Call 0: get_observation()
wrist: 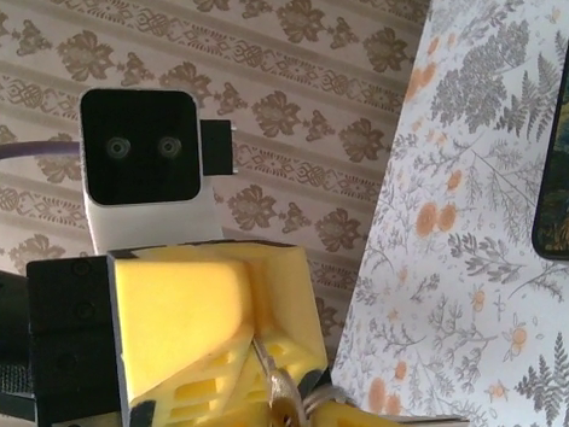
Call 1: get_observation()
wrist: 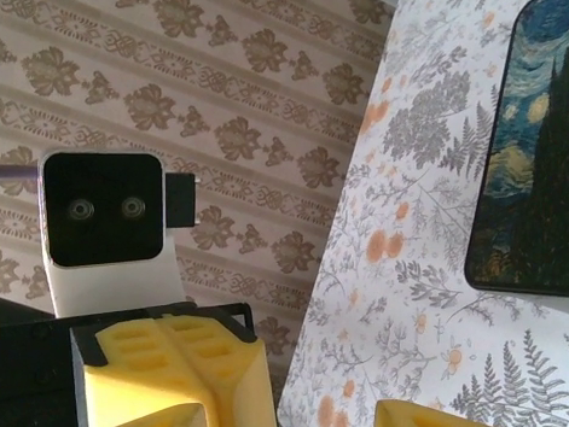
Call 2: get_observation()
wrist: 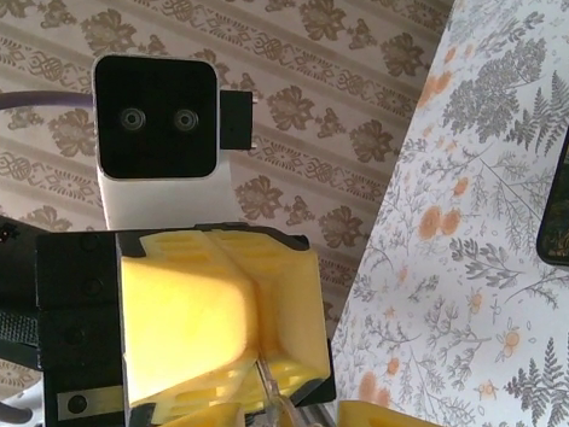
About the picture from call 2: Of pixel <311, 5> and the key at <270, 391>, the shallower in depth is the key at <270, 391>.
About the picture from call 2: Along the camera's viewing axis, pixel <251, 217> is twenty-eight inches out.
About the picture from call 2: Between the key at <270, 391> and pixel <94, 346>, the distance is three inches.
